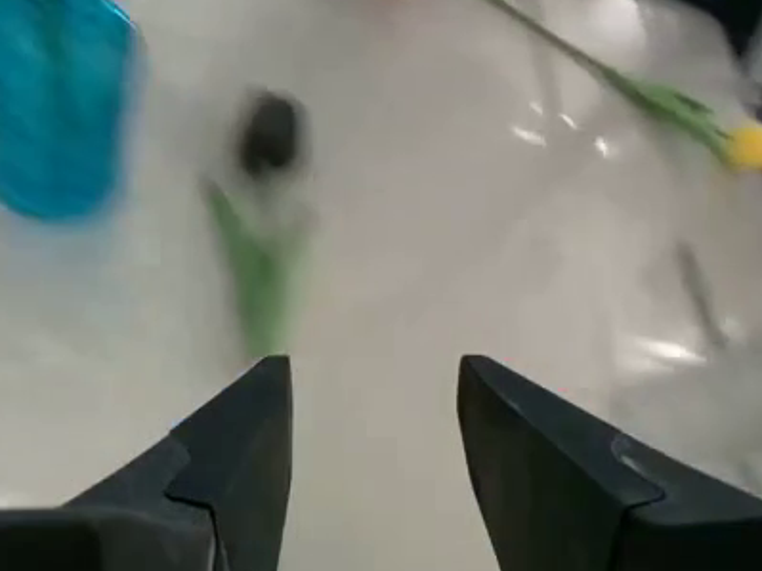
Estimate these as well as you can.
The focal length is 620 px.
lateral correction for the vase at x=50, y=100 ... Left
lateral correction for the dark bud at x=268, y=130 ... Left
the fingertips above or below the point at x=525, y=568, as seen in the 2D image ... Above
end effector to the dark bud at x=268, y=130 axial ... 9 inches
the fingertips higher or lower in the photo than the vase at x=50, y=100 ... Lower
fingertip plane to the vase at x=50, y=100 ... 5 inches
